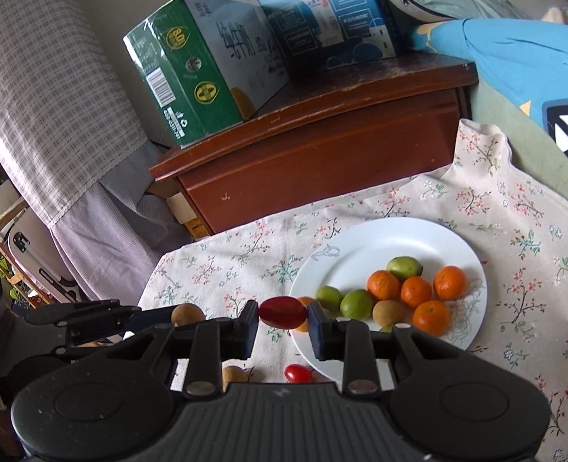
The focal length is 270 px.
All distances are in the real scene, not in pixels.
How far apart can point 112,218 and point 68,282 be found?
0.375 metres

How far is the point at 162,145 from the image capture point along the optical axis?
31.18 inches

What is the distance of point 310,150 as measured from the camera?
1.184 feet

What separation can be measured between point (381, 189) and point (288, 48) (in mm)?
370

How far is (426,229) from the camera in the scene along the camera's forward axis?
286 mm

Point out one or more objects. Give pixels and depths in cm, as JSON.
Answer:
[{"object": "brown longan", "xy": [388, 312], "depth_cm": 21.9}, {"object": "brown fruit", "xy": [234, 375], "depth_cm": 23.8}, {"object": "plate", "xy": [377, 238], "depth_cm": 31.3}, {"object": "dark red cherry tomato", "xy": [282, 312], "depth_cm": 13.9}]

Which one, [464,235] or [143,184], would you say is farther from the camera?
[143,184]

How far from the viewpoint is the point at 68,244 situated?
21.31 inches

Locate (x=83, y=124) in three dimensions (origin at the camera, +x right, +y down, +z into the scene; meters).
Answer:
(-0.447, -0.244, 0.462)

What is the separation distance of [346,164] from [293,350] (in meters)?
0.252

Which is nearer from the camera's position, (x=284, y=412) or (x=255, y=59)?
(x=284, y=412)

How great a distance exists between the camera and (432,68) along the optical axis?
0.832 ft

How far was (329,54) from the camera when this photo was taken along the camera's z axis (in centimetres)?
46.6

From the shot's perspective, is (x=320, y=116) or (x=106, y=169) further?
(x=106, y=169)

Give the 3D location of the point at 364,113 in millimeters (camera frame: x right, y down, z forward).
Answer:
(102, -150, 317)

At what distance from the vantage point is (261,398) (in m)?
0.052

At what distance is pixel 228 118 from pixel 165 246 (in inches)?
16.46

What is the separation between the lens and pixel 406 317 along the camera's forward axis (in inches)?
8.80
